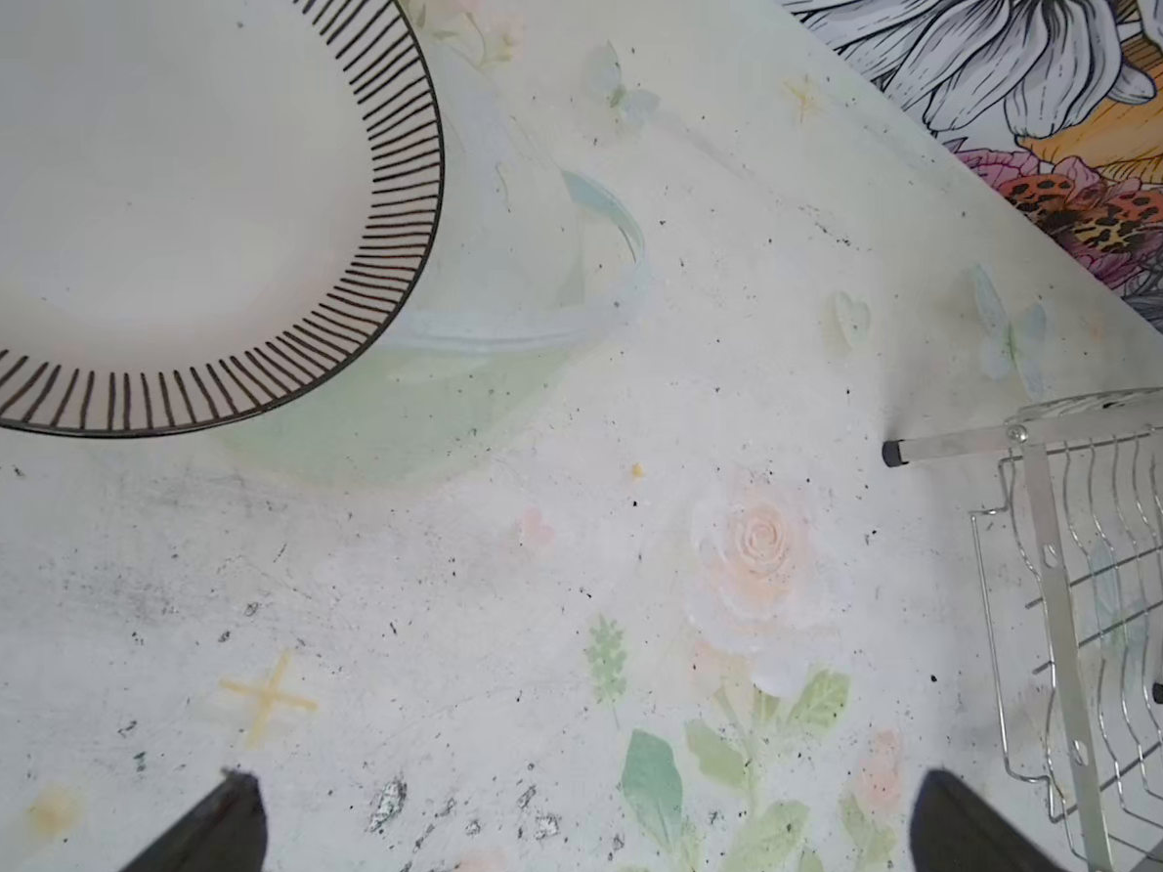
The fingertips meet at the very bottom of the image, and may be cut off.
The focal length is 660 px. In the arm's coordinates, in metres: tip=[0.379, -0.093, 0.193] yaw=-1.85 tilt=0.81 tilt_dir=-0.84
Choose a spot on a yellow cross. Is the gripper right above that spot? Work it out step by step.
Yellow cross: at (268, 691)
Spot straight below the gripper: (350, 670)
Gap right in the image ≈ -0.028 m
Gap up in the image ≈ -0.005 m
Image right, in the arm's axes = (cos(yaw), sin(yaw)) = (cos(-1.85), sin(-1.85)) = (-0.276, -0.961)
Image up, in the arm's axes = (-sin(yaw), cos(yaw)) = (0.961, -0.276)
Move = gap right · image right + gap up · image up = -0.028 · (-0.276, -0.961) + (-0.005) · (0.961, -0.276) = (0.003, 0.028) m
Target = tip + move = (0.379, -0.093) + (0.003, 0.028) = (0.382, -0.065) m
Distance to move = √(0.003² + 0.028²) = 0.028 m
Lined up (within 0.02 m)? 0.028 ≥ 0.02, so no
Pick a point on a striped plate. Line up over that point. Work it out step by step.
Striped plate: at (65, 161)
Spot straight below the gripper: (350, 670)
Gap right in the image ≈ -0.104 m
Gap up in the image ≈ 0.162 m
Image right, in the arm's axes = (cos(yaw), sin(yaw)) = (cos(-1.85), sin(-1.85)) = (-0.276, -0.961)
Image up, in the arm's axes = (-sin(yaw), cos(yaw)) = (0.961, -0.276)
Move = gap right · image right + gap up · image up = -0.104 · (-0.276, -0.961) + 0.162 · (0.961, -0.276) = (0.184, 0.055) m
Target = tip + move = (0.379, -0.093) + (0.184, 0.055) = (0.563, -0.038) m
Distance to move = √(0.184² + 0.055²) = 0.192 m
Lined up already (within 0.02 m)? 0.192 ≥ 0.02, so no
